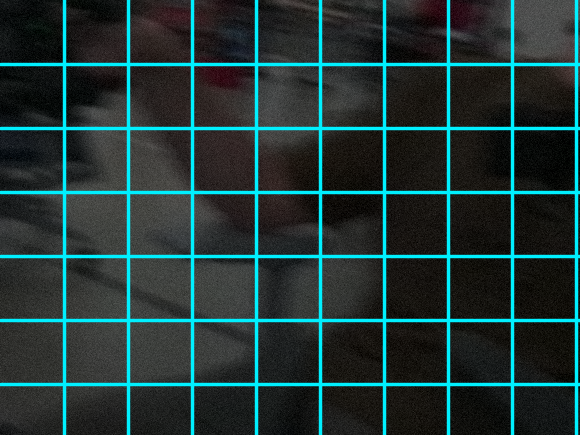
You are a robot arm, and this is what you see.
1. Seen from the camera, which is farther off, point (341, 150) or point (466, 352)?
point (341, 150)
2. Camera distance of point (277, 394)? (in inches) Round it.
~3 inches
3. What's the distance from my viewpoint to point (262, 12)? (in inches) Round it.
~176 inches
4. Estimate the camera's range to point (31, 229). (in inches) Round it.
~107 inches
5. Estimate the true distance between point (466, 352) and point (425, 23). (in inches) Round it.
~135 inches
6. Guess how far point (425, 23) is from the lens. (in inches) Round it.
~132 inches
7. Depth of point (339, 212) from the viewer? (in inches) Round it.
~28 inches
